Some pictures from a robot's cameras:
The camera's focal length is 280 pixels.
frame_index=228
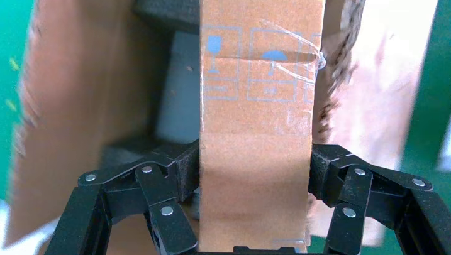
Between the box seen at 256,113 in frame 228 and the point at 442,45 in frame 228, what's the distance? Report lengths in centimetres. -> A straight line from the box seen at 256,113 in frame 228 to the point at 442,45 in frame 228 would be 45.5cm long.
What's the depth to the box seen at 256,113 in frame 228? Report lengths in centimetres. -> The box seen at 256,113 in frame 228 lies at roughly 12.3cm from the camera.
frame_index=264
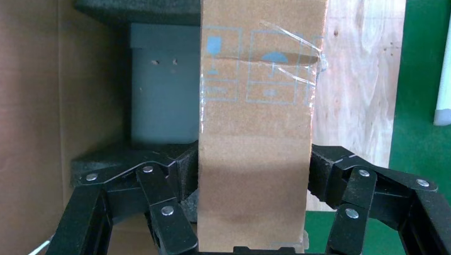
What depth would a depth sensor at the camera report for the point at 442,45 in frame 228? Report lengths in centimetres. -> Along the camera's viewing axis, the point at 442,45 in frame 228 is 41.5cm out.
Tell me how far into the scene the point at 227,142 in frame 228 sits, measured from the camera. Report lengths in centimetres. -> The distance from the camera to the point at 227,142 in frame 228 is 12.6cm.
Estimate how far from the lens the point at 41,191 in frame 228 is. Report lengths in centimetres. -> From the look of it, the point at 41,191 in frame 228 is 32.2cm from the camera.
